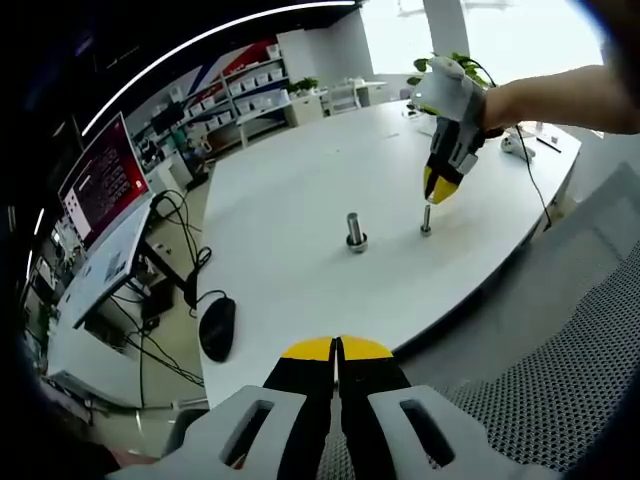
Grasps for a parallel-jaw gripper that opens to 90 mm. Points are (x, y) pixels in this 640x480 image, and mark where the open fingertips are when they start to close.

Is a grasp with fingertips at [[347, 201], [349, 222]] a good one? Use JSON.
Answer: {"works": false, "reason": "misses"}

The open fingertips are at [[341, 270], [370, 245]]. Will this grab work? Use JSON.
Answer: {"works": false, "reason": "misses"}

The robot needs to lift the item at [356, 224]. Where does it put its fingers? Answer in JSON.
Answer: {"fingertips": [[342, 228], [369, 235]]}

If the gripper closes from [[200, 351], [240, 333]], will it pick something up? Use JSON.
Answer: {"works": true}

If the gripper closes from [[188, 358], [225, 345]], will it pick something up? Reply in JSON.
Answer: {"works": false, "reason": "finger_hits_object"}

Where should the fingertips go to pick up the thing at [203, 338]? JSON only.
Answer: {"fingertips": [[197, 343], [236, 326]]}

